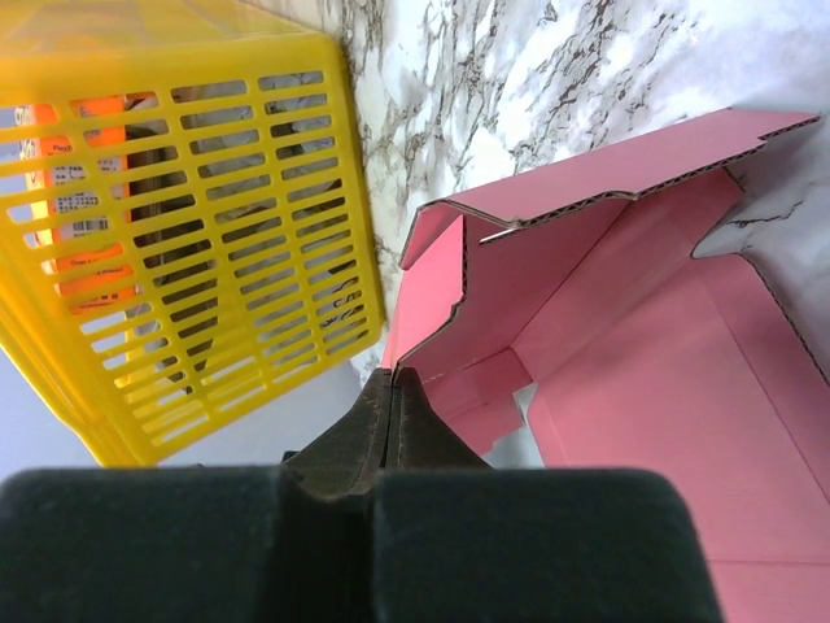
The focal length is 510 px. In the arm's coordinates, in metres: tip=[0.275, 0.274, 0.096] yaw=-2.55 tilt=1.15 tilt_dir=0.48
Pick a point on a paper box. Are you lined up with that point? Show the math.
Paper box: pixel (554, 278)
Spot straight below the gripper: (607, 305)
Error right in the image ≈ -0.016 m
Error up in the image ≈ 0.003 m
Image right, in the arm's axes = (cos(yaw), sin(yaw)) = (cos(-2.55), sin(-2.55)) = (-0.830, -0.558)
Image up, in the arm's axes = (-sin(yaw), cos(yaw)) = (0.558, -0.830)
Move = error right × image right + error up × image up = -0.016 × (-0.830, -0.558) + 0.003 × (0.558, -0.830) = (0.015, 0.006) m
New position = tip + move = (0.275, 0.274) + (0.015, 0.006) = (0.290, 0.280) m
Distance to move = √(0.015² + 0.006²) = 0.016 m
Lined up (within 0.02 m)? 0.016 < 0.02, so yes
